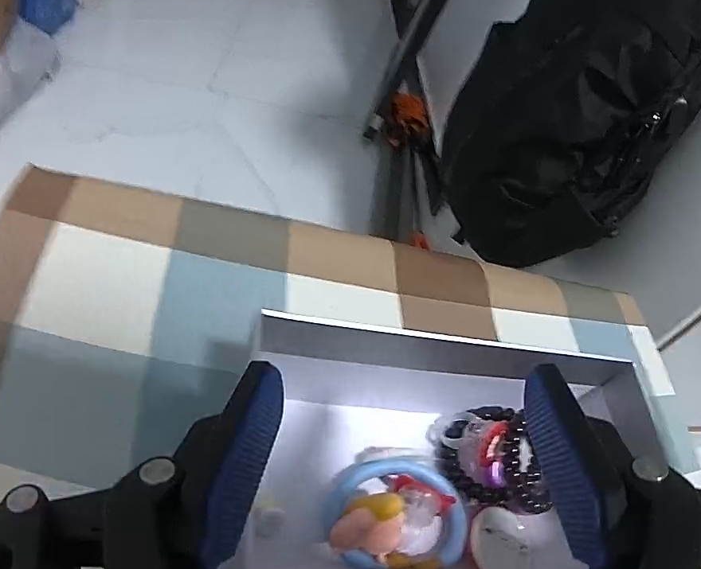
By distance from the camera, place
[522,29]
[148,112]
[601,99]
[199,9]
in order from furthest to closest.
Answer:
[199,9] > [148,112] > [522,29] > [601,99]

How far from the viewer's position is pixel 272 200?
0.904 metres

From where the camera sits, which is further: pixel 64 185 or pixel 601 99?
pixel 601 99

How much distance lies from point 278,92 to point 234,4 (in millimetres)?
537

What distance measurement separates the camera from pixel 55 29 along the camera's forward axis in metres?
0.949

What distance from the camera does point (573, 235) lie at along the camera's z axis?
0.464 metres

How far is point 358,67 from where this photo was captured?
1362 mm

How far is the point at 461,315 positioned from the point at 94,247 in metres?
0.205

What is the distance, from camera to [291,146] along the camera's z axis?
1.024 metres

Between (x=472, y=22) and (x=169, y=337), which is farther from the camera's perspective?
(x=472, y=22)

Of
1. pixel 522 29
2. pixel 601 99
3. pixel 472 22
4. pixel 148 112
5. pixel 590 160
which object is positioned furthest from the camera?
pixel 472 22

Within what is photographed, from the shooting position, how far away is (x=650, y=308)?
444 millimetres

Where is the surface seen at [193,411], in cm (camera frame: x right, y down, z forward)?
(-6.6, 5.3, 19.3)

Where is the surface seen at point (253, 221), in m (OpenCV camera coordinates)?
(-0.055, -0.035, 0.271)

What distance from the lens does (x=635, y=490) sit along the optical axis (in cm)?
6.6

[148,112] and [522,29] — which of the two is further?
[148,112]

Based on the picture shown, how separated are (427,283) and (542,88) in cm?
27.3

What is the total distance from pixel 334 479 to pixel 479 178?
411 millimetres

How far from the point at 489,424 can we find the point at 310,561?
0.313 ft

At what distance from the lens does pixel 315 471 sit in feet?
0.638

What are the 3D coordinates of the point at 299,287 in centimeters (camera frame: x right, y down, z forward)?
(-2.7, 0.2, 25.4)

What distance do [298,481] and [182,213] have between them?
15.2 cm

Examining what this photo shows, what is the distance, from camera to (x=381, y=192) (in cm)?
102.9
